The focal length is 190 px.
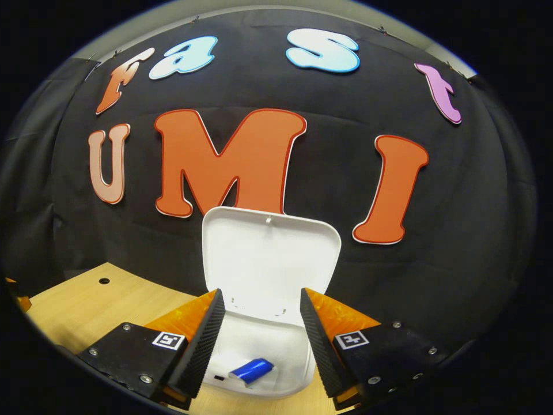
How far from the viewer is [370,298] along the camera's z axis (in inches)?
18.47

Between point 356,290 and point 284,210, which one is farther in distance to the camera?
point 356,290

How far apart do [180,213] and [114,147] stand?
33.1 centimetres

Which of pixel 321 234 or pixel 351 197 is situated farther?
pixel 351 197

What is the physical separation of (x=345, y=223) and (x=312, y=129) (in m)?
0.239

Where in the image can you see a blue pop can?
(252, 370)

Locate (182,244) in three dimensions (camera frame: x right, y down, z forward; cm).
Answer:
(-25.5, 11.3, 44.9)

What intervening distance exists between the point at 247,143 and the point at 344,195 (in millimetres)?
234

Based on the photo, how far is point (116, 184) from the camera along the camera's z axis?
1.322 ft

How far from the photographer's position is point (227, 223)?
0.236 meters

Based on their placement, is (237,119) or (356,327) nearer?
(356,327)

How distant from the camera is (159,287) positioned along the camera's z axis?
53.7cm

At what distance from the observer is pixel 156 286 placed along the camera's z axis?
54.0 centimetres

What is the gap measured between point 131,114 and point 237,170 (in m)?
0.388

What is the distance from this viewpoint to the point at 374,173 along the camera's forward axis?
0.356 m

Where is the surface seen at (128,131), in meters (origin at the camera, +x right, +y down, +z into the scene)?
(-0.403, -0.247, 0.347)

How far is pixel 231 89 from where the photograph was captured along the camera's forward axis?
0.318 m

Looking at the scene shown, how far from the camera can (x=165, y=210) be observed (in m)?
0.417
